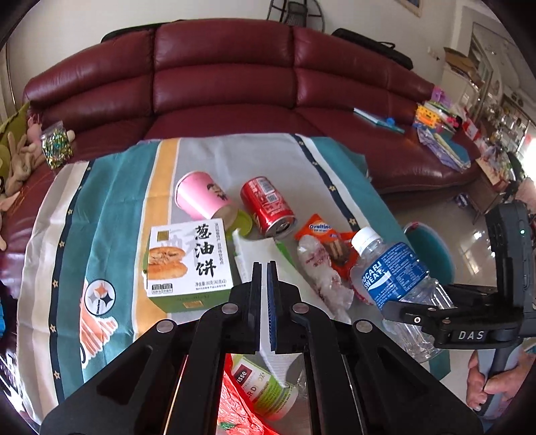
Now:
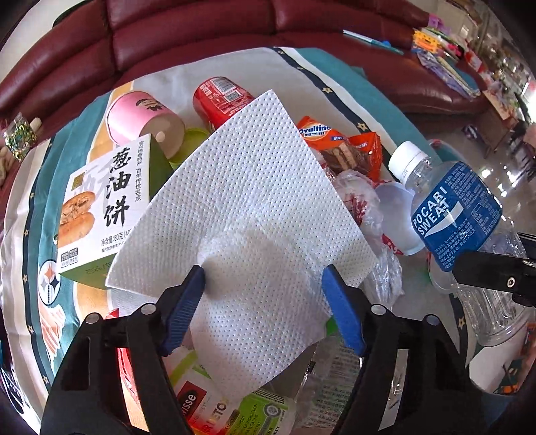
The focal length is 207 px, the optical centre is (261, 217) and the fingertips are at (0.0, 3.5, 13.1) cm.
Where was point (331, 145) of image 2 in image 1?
[329, 239]
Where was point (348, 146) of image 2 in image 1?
[339, 242]
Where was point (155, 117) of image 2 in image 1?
[224, 206]
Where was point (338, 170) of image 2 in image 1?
[331, 257]
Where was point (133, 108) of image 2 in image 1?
[205, 191]
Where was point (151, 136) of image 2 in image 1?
[222, 220]
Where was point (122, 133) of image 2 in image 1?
[194, 207]
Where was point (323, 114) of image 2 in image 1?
[327, 211]
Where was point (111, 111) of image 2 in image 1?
[182, 182]
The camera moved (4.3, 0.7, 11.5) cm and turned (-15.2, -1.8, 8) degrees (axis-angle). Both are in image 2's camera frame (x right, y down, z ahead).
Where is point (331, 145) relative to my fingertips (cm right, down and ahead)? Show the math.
Same point in image 1: (329, 239)
Lens distortion: too large to triangulate
Estimated depth ~ 17.4 cm
Right of the camera ~ 6.4 cm
Down from the camera ~ -6.7 cm
Offset = (right, down, depth) - fingertips = (6.4, -6.7, 17.4) - (0.0, 3.5, 13.1) = (6.4, -10.2, 4.3) cm
Would closing now pinch that exact spot? no
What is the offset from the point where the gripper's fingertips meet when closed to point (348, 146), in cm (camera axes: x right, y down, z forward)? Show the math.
Same point in image 1: (339, 242)
Lens distortion: too large to triangulate
Estimated depth ~ 17.1 cm
Right of the camera ~ 8.1 cm
Down from the camera ~ -6.6 cm
Offset = (right, down, depth) - fingertips = (8.1, -6.6, 17.1) - (0.0, 3.5, 13.1) = (8.1, -10.1, 4.0) cm
Would closing now pinch that exact spot? no
